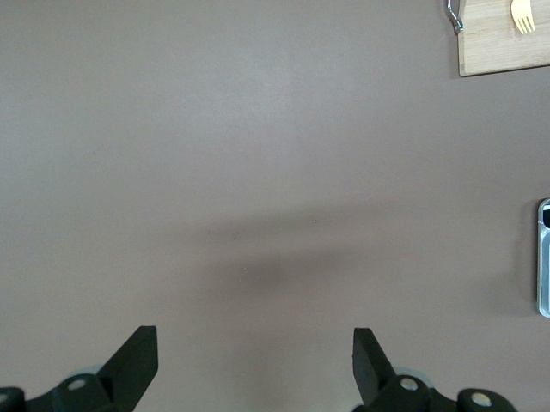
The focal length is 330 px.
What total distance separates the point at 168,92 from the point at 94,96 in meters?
0.113

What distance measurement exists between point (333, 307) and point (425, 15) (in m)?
0.470

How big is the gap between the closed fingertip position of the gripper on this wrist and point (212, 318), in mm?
432

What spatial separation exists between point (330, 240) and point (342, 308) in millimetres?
122

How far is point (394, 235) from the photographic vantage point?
53.8cm

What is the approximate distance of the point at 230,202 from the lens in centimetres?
52.7

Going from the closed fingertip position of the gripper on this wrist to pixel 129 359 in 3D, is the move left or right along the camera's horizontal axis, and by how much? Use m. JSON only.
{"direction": "left", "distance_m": 0.045}

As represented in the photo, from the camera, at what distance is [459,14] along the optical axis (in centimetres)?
47.3

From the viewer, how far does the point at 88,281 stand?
0.552 meters

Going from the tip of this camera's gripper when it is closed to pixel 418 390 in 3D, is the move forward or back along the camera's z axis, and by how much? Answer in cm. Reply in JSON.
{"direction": "back", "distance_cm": 6.4}

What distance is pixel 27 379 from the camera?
588 millimetres

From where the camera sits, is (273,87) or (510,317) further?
(510,317)

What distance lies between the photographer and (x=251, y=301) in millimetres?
560

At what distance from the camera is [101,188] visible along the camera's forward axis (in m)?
0.522

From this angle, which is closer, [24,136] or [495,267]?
[24,136]

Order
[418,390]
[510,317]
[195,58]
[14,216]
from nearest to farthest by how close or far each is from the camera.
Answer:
[418,390] → [195,58] → [14,216] → [510,317]

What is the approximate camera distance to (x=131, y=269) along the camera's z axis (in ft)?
1.799

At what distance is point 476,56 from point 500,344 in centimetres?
48.0

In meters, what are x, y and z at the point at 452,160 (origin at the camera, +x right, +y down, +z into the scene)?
(0.272, -0.077, 0.514)

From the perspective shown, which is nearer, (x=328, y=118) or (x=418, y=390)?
(x=418, y=390)

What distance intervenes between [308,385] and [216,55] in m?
0.570

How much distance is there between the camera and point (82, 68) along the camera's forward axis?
0.487 m

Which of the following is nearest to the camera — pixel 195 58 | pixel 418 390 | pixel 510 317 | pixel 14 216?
pixel 418 390

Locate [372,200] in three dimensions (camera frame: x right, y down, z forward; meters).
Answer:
(0.150, -0.015, 0.527)

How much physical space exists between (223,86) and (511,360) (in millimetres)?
673

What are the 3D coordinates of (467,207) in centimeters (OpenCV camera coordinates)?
(30.3, -0.4, 52.9)

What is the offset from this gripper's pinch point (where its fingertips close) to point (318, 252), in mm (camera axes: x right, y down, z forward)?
(77, 8, 379)
